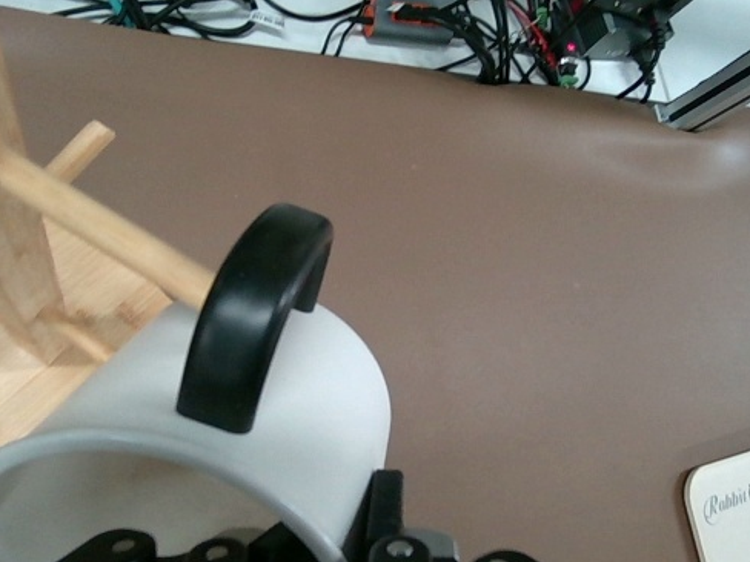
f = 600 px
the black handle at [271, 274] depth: 12.2 centimetres
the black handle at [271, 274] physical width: 1.6 centimetres
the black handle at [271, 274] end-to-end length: 5.2 centimetres
